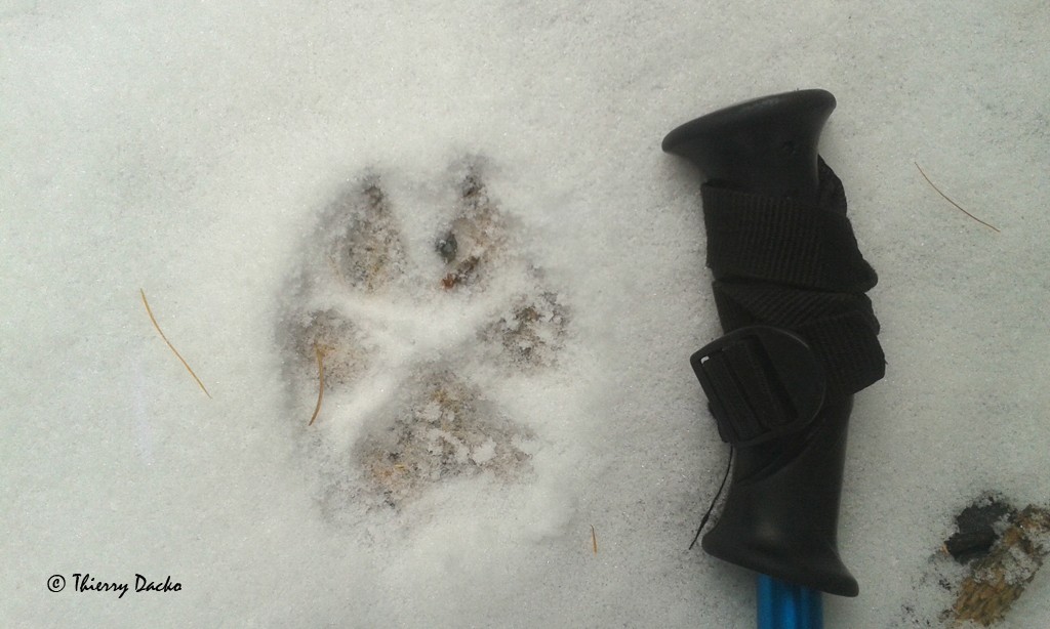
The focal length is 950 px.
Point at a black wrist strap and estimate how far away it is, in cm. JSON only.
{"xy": [791, 302], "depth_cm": 24.2}
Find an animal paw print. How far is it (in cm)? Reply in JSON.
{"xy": [417, 338], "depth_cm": 26.2}
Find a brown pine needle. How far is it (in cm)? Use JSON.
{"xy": [170, 345], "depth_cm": 26.2}
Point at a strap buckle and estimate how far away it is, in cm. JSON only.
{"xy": [760, 383], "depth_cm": 23.8}
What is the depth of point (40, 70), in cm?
26.4
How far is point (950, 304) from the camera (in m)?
0.261
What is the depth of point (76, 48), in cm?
26.4
